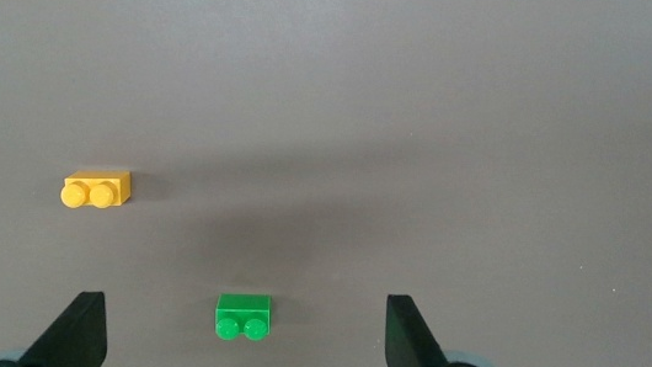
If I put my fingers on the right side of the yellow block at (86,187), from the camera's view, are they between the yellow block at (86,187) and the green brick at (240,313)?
yes
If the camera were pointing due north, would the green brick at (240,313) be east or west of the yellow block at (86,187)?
east
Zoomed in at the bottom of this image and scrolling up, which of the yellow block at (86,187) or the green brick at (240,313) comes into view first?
the green brick
